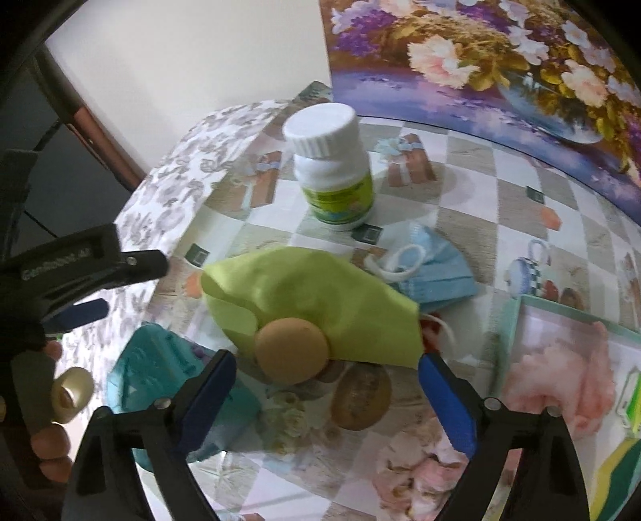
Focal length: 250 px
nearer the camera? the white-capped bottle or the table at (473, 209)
white-capped bottle

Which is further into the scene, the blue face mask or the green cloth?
green cloth

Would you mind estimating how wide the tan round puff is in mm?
47

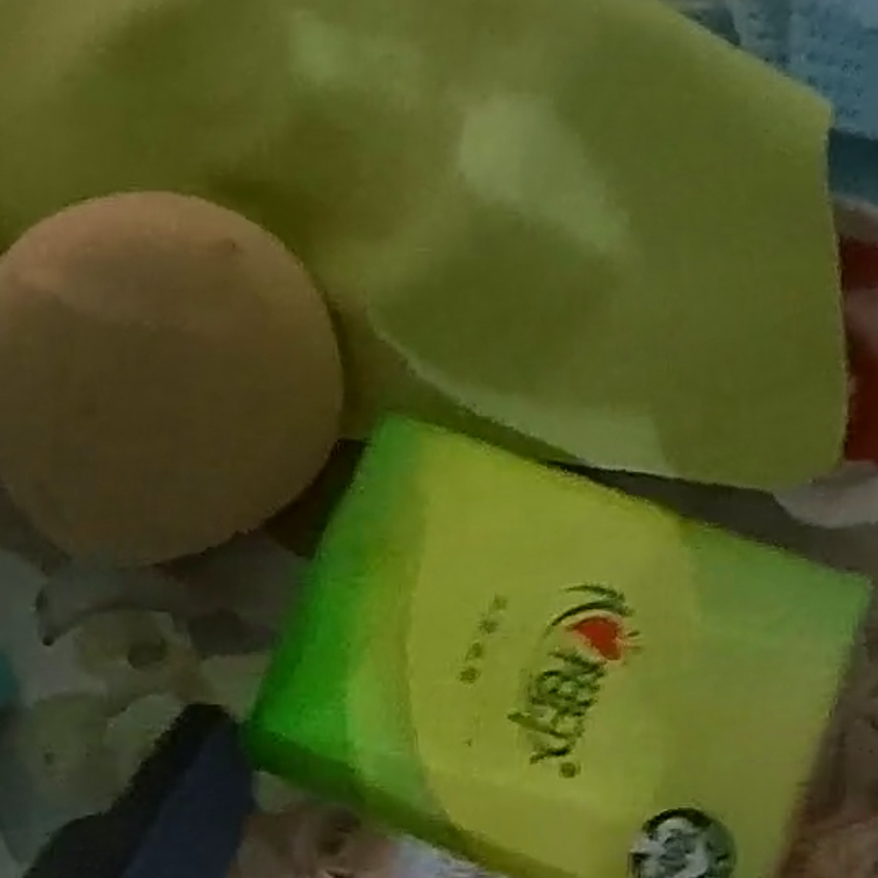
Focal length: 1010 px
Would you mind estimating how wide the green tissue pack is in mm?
62

